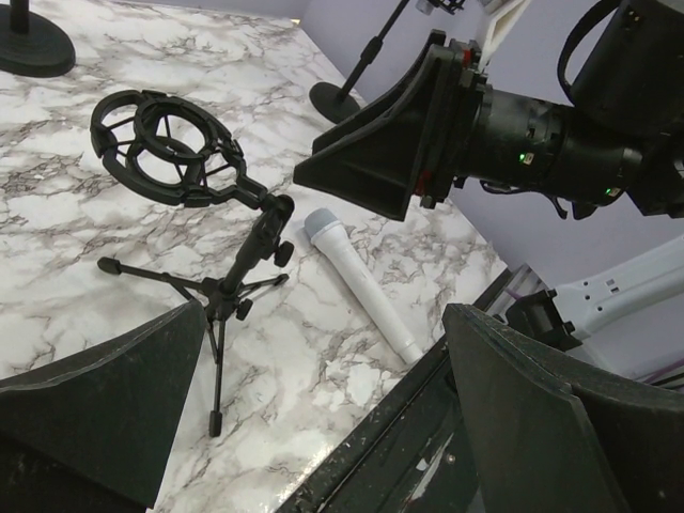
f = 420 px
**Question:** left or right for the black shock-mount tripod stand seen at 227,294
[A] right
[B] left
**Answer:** [B] left

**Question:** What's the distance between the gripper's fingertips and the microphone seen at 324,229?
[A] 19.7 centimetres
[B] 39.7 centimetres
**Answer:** [B] 39.7 centimetres

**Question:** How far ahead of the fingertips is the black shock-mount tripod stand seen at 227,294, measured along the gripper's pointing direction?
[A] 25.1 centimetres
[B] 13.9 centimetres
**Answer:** [B] 13.9 centimetres

